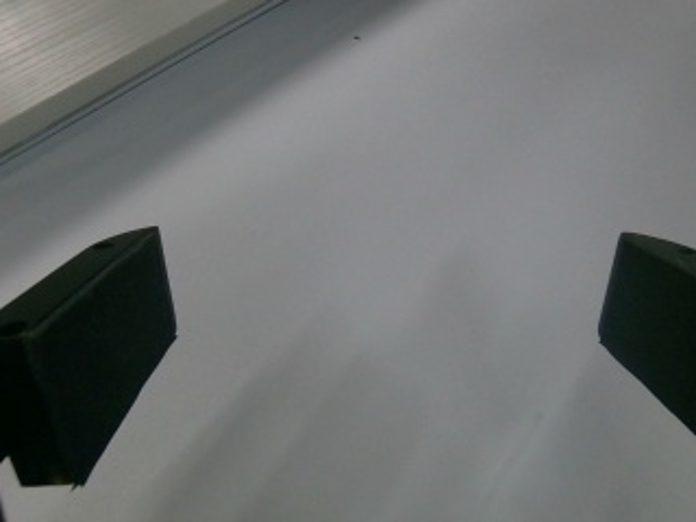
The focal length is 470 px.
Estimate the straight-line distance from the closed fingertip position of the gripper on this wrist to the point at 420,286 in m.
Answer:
0.04

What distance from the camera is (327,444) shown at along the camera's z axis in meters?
0.13

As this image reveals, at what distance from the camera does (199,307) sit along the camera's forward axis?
146 mm

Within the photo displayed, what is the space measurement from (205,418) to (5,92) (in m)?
0.14

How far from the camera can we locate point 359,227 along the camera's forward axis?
0.16 metres

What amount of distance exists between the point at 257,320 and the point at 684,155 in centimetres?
17.8

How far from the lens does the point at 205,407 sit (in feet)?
0.43

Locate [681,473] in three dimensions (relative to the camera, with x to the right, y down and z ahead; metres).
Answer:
(0.089, 0.057, 0.124)

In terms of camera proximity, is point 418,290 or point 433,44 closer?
point 418,290

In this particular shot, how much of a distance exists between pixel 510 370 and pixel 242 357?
0.257 feet

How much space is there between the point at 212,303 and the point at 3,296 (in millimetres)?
65

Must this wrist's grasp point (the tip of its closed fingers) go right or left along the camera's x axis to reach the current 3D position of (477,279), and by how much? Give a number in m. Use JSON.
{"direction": "right", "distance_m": 0.031}

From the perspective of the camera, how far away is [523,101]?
0.20 m

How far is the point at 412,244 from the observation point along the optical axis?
6.30 inches

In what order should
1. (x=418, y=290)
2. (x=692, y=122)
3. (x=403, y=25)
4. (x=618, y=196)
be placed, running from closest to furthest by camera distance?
(x=418, y=290)
(x=618, y=196)
(x=692, y=122)
(x=403, y=25)

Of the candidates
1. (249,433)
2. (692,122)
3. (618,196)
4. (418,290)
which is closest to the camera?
(249,433)

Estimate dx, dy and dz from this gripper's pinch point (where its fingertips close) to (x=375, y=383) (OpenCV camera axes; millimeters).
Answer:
(-4, 33, 24)

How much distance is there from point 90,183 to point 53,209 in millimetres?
15

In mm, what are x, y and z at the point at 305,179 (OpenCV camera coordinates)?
(-15, -30, 173)

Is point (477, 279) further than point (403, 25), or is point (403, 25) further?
point (403, 25)

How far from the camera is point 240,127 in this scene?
18.6cm

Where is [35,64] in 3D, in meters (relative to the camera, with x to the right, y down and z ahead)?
(-0.118, -0.075, 0.180)

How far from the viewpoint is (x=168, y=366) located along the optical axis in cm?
13.6

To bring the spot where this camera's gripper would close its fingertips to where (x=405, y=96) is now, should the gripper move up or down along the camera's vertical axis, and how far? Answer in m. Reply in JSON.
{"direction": "up", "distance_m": 0.071}

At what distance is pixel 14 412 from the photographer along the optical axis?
6.3 centimetres

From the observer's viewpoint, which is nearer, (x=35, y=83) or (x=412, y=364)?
(x=412, y=364)

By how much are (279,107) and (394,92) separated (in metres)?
0.05
